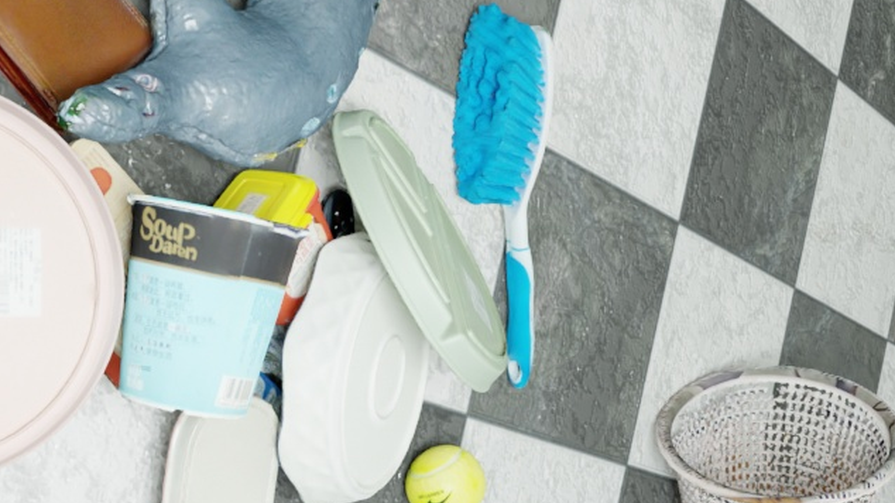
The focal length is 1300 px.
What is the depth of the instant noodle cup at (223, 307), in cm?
77.2
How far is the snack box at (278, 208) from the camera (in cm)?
90.6
